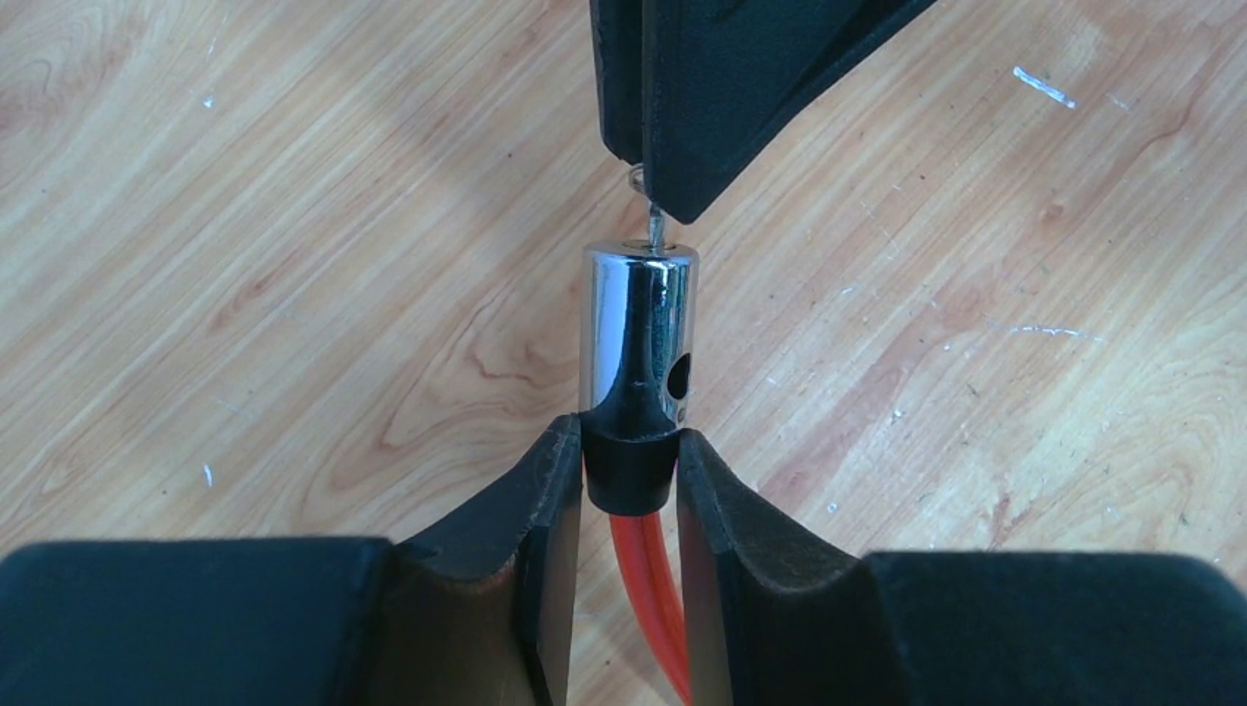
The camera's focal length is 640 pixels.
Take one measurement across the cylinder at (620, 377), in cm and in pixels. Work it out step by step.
Actual size: about 2.3 cm
Edges: (581, 376), (688, 380)
Size in pixels = sqrt((688 - 581)^2 + (380 - 376)^2) = 107 px
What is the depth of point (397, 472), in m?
0.209
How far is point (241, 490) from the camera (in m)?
0.206
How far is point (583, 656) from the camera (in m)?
0.208
